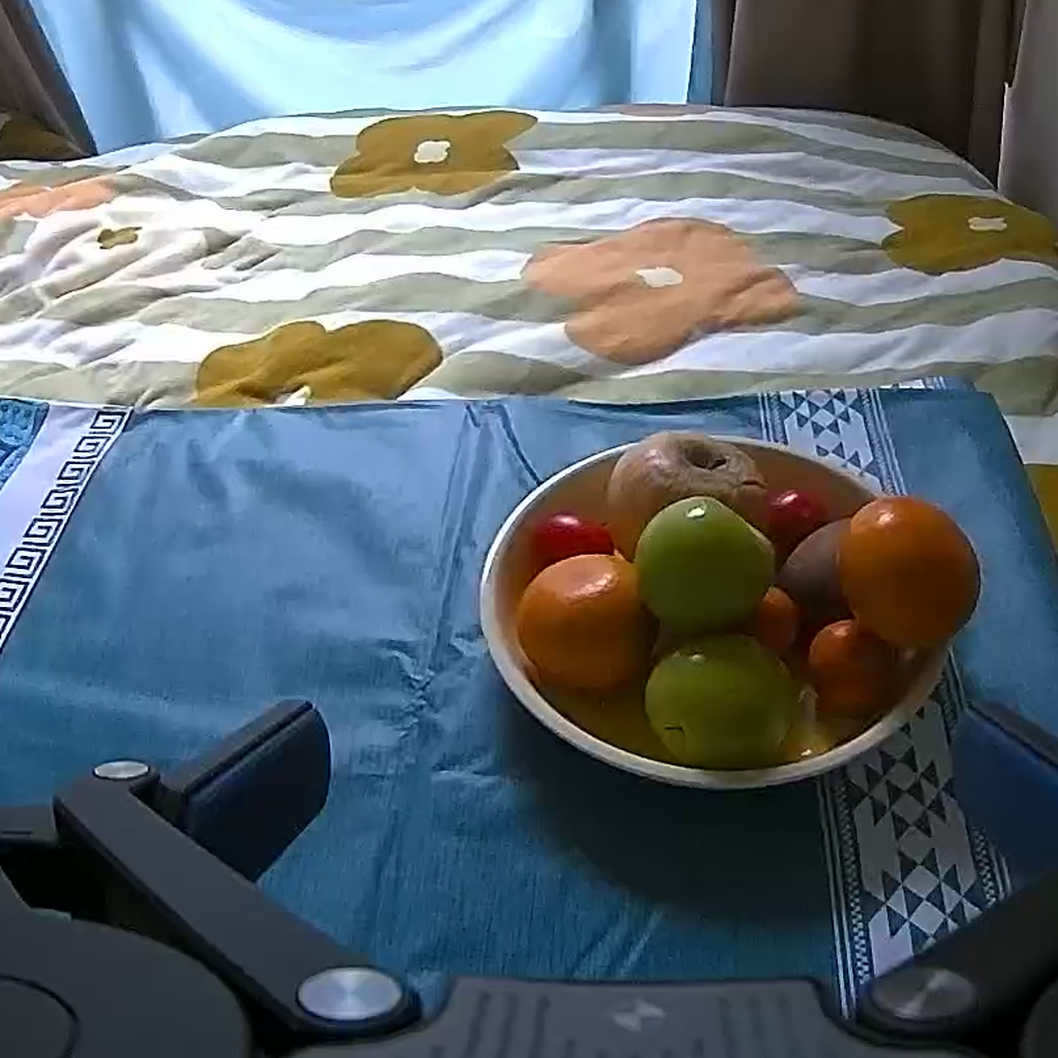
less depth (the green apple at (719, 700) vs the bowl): the green apple
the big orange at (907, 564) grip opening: 61 millimetres
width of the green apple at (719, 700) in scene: 56 millimetres
